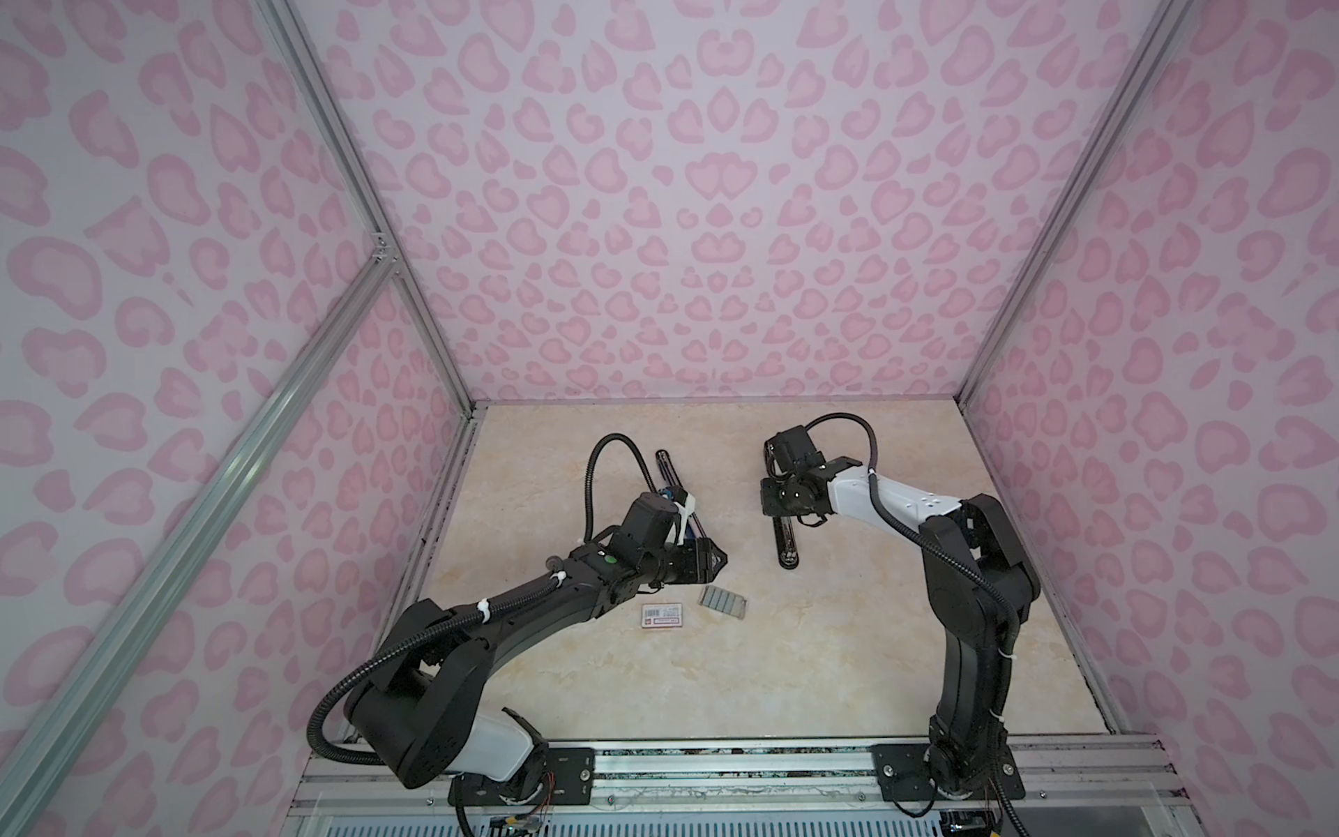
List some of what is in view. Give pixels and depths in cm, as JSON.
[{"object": "red white staple box", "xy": [653, 615], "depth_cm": 88.8}, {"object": "aluminium base rail", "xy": [611, 787], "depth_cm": 74.4}, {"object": "grey staple box tray", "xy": [723, 600], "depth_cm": 91.8}]
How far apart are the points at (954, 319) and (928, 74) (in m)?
0.482
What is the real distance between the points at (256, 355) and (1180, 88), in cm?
130.1
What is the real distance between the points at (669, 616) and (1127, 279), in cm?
91.3
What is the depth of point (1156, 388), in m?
0.778
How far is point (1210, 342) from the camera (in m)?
0.698
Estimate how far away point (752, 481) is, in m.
1.084
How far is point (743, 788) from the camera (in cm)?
74.1
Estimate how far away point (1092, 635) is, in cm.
90.9
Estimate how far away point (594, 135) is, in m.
0.836
